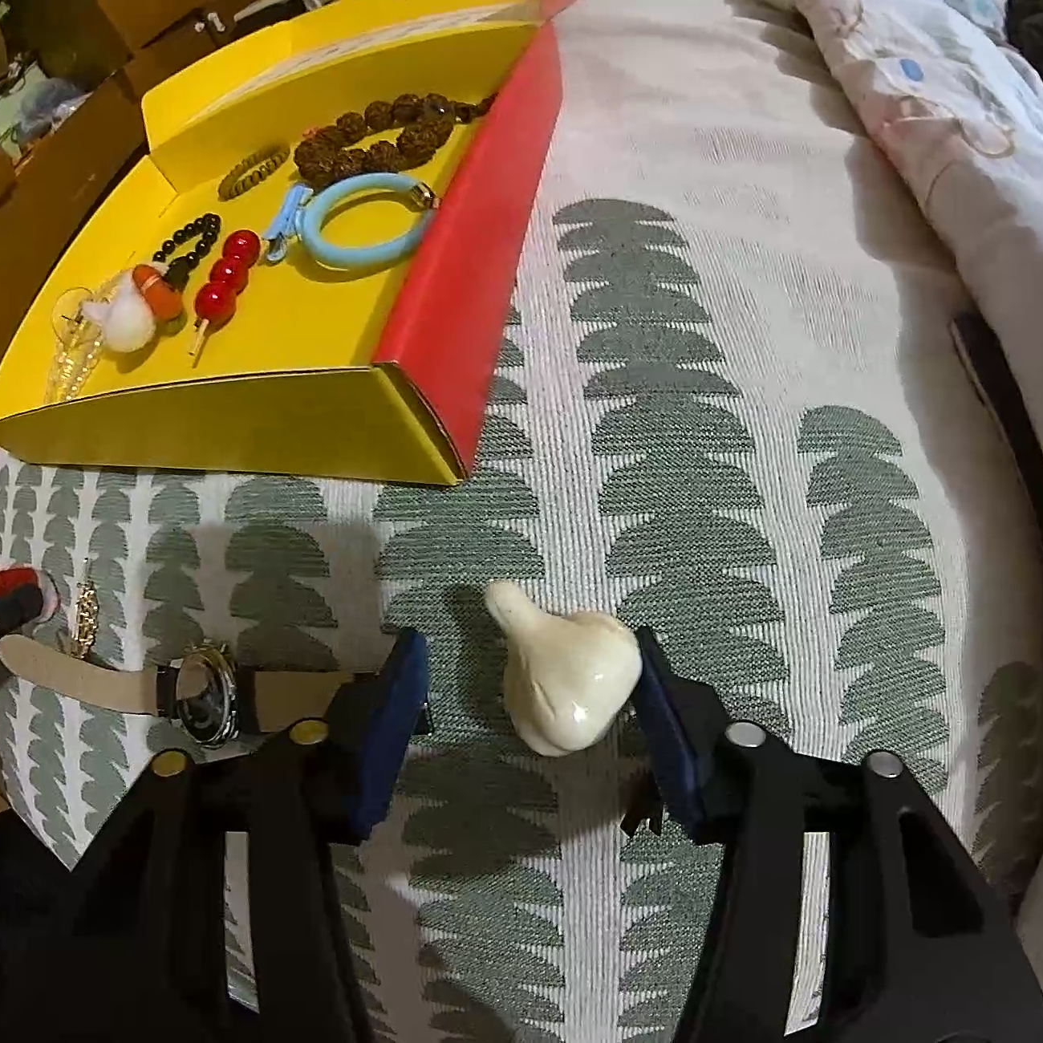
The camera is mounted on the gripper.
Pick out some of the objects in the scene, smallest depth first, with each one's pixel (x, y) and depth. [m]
1. white garlic bulb: [566, 679]; 0.095 m
2. light blue bracelet: [309, 221]; 0.161 m
3. brown beaded bracelet: [324, 156]; 0.189 m
4. black beaded bracelet: [206, 228]; 0.207 m

